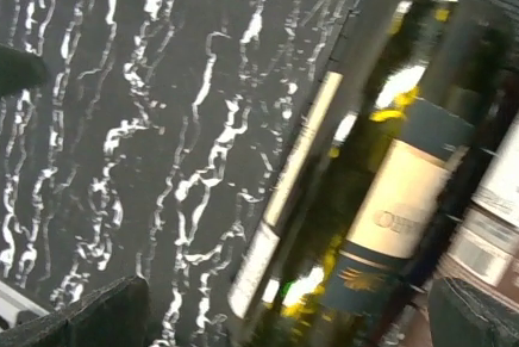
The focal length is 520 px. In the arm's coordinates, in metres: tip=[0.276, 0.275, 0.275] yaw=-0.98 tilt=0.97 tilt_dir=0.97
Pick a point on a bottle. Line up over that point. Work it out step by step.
Bottle: pixel (383, 138)
Spot straight below the gripper: (397, 264)
Offset right in the picture: about -0.001 m
Offset up in the picture: about 0.056 m
Picture right, in the arm's axes = (cos(yaw), sin(yaw)) = (cos(-0.98), sin(-0.98)) = (0.557, -0.830)
Picture up, in the arm's axes = (-sin(yaw), cos(yaw)) = (0.830, 0.557)
Move = offset right * picture right + offset up * picture up = -0.001 * (0.557, -0.830) + 0.056 * (0.830, 0.557) = (0.046, 0.032) m
Target = tip + move = (0.276, 0.275) + (0.046, 0.032) = (0.322, 0.307) m
Length of the move = sqrt(0.046^2 + 0.032^2) = 0.056 m
Already lined up (within 0.02 m)? 0.056 >= 0.02, so no
